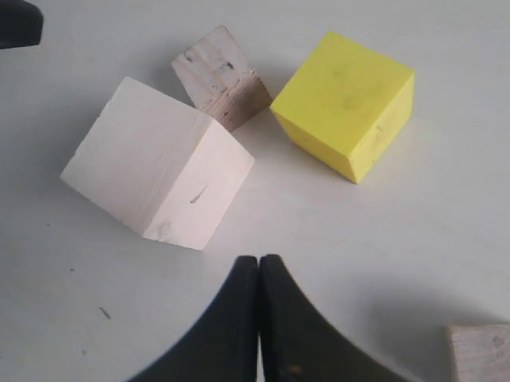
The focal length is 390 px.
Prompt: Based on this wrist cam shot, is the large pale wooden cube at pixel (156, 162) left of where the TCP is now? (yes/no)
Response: Yes

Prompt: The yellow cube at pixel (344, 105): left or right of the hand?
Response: right

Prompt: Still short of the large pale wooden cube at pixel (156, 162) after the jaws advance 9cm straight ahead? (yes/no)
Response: Yes

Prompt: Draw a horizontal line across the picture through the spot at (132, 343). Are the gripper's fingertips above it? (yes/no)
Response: Yes

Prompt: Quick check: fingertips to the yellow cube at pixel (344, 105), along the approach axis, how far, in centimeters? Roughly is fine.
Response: 12

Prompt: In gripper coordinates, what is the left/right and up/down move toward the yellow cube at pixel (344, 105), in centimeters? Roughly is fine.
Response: right 5, up 3

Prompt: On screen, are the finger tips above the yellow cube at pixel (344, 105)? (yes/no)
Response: No

